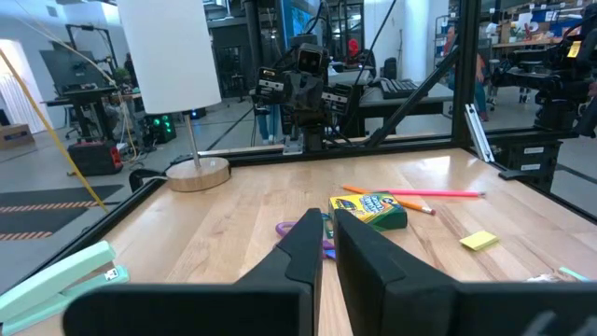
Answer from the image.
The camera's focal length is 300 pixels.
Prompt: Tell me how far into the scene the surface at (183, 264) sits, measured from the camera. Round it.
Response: 40cm

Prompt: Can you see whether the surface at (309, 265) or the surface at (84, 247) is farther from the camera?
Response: the surface at (84, 247)

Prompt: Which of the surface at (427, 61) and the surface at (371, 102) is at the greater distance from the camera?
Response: the surface at (427, 61)

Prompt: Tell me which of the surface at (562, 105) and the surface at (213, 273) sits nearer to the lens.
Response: the surface at (213, 273)

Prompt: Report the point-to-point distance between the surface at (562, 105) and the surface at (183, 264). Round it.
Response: 89cm

